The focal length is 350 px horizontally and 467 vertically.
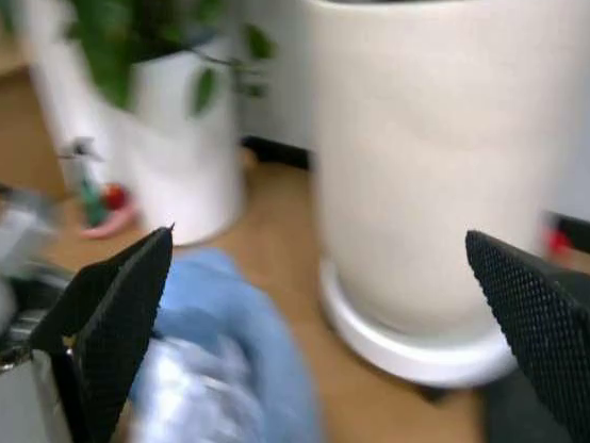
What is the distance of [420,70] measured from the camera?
400 mm

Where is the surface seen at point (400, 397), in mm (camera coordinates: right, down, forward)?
(198, 247, 641)

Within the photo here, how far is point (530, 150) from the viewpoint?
1.420 feet

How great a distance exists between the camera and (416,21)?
0.382 meters

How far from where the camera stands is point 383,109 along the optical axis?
435 millimetres

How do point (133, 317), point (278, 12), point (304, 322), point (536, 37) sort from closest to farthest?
point (133, 317), point (536, 37), point (304, 322), point (278, 12)

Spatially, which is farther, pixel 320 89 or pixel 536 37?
pixel 320 89

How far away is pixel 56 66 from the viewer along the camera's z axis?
1086 millimetres

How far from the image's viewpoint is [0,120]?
3.733 feet

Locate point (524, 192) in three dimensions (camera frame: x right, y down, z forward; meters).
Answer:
(0.302, -0.029, 0.460)

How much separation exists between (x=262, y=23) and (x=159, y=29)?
0.413 meters

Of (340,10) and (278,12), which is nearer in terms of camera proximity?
(340,10)

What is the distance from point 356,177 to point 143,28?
0.635 meters

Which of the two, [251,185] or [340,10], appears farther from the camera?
[251,185]

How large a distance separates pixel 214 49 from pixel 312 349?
631 mm

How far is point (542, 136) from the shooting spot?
1.415 feet

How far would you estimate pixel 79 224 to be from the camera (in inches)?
47.72

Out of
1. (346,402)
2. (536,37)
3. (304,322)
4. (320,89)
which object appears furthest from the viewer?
(304,322)

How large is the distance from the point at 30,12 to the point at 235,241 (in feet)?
2.710

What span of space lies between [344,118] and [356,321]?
0.962 feet

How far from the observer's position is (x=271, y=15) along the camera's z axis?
1134 millimetres

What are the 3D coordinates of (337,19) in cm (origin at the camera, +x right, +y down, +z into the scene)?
(5.4, -19.2, 44.2)

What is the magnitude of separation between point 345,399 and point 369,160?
0.363 meters
